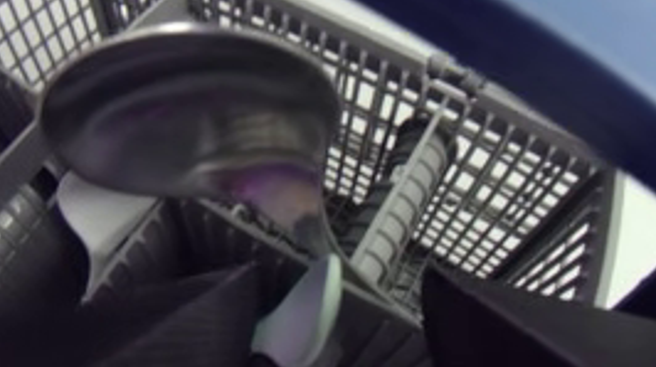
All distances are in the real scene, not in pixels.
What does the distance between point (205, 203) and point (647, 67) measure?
0.11 meters

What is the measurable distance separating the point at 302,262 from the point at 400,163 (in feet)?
0.18

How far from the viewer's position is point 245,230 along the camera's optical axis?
13.2cm

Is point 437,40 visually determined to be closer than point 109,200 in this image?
Yes

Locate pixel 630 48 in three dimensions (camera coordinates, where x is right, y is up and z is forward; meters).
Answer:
(0.024, 0.010, 0.039)

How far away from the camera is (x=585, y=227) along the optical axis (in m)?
0.16

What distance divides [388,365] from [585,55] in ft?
0.45

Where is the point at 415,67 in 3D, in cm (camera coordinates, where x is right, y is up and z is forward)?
(2.6, 3.4, 16.4)

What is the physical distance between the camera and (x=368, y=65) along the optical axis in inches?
6.72

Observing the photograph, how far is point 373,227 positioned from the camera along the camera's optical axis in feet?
0.50

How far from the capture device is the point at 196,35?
0.201ft

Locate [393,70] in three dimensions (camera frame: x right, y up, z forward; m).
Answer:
(0.020, 0.035, 0.168)

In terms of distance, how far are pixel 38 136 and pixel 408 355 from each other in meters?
0.12

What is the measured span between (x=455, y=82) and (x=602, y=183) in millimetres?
54

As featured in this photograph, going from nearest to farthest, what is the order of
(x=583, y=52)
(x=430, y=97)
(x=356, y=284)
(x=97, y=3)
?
1. (x=583, y=52)
2. (x=356, y=284)
3. (x=430, y=97)
4. (x=97, y=3)

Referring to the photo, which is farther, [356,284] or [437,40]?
[356,284]

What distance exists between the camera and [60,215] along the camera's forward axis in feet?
0.55

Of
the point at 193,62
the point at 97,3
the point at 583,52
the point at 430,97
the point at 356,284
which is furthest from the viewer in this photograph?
the point at 97,3

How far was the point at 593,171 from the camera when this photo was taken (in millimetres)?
156

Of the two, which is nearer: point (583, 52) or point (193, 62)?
point (583, 52)

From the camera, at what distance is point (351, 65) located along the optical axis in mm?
176

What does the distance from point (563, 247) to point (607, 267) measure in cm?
3.4

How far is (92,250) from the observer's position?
0.472 ft
